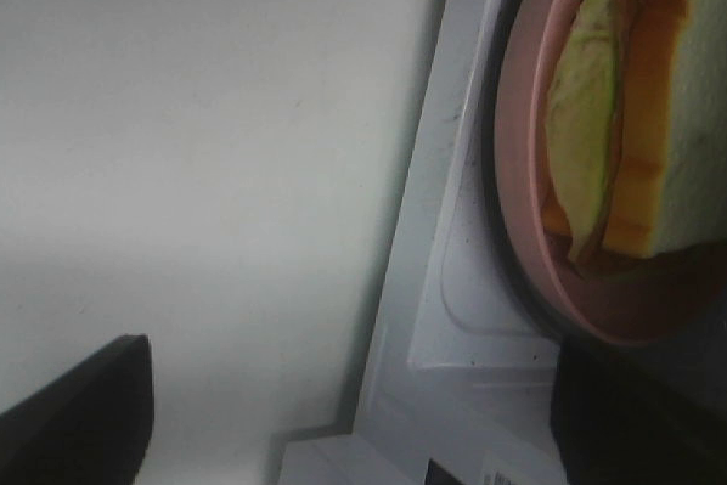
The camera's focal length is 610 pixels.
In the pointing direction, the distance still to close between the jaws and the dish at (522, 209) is 13.0cm.
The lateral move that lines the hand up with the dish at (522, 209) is 7.0cm to the right.
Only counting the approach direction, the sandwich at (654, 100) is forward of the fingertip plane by 16.5cm.
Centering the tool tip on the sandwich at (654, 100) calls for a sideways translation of 13.4cm to the right.
